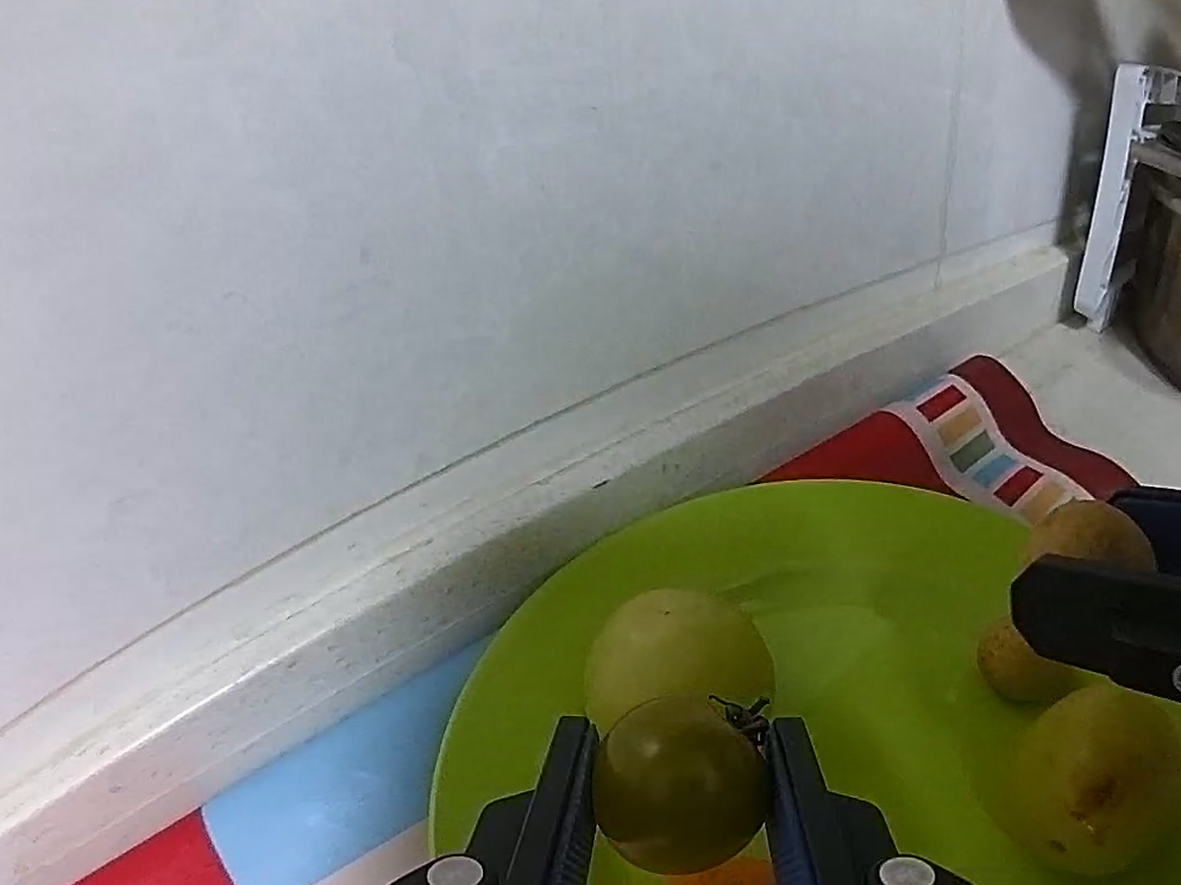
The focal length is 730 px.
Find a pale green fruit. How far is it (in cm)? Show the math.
Pixel: (677, 650)
Endpoints: (584, 670), (760, 632)
Span in pixels = √((760 - 584)² + (670 - 632)²) = 180 px
Real span ≈ 4.5 cm
Distance = focal length · real span / span in pixels = 730 · 4.5 / 180 = 18.2 cm
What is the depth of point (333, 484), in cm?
18.0
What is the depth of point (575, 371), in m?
0.21
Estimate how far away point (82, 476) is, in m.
0.13
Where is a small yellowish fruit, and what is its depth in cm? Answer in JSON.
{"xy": [1010, 667], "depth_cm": 19.0}
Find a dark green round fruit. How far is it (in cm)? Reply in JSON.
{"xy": [683, 798], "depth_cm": 10.1}
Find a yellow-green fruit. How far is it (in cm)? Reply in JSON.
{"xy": [1099, 780], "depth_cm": 13.4}
